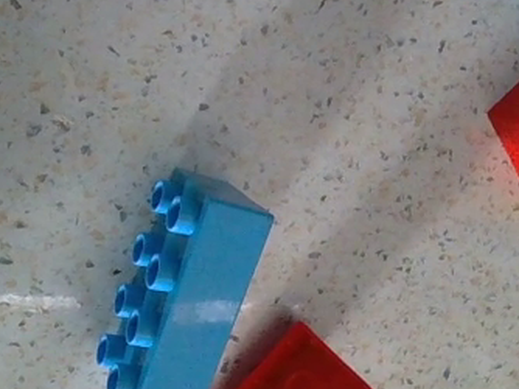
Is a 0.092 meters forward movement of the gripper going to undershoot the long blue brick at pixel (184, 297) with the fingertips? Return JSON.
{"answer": false}
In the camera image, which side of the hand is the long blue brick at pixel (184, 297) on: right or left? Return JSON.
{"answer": "left"}
